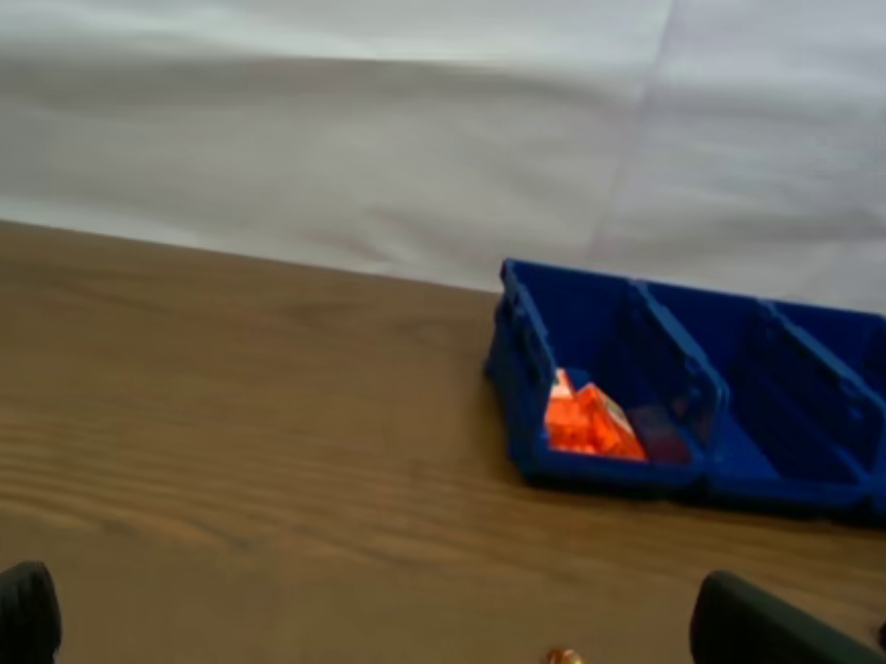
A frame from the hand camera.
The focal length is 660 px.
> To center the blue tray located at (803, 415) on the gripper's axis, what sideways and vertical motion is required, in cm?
26.0cm right and 13.7cm down
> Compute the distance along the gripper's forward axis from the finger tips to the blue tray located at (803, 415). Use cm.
30.2cm
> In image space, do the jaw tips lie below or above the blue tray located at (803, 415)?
below
